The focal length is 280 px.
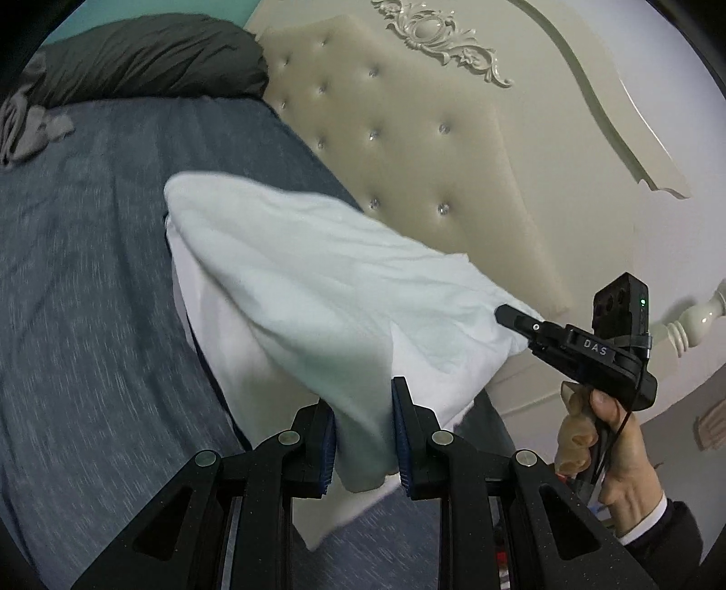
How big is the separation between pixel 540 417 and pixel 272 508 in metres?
0.538

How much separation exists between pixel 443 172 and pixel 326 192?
0.222m

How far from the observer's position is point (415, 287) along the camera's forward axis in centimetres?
23.6

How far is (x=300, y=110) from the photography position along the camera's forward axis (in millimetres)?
522

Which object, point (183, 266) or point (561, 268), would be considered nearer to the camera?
point (183, 266)

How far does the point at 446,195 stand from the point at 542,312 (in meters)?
0.242

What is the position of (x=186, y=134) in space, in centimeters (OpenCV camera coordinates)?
(-35.2, -34.2, 38.7)

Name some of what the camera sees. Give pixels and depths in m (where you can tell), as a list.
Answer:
- cream tufted headboard (408, 136): 0.411 m
- blue-grey heathered bed sheet (91, 295)
- soft folded garment (317, 291)

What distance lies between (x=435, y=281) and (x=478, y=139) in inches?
10.97

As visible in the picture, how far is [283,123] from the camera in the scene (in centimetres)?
55.1

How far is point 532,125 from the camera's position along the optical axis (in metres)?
0.296

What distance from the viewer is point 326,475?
0.069 metres

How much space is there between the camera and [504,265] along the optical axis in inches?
15.40

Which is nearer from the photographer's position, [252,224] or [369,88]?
[252,224]

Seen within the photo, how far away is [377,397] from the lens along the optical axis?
10.3 cm

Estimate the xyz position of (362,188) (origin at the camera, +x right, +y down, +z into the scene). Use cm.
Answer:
(-0.2, -22.8, 50.0)

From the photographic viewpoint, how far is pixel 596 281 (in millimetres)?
315

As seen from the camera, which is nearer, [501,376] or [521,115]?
[521,115]
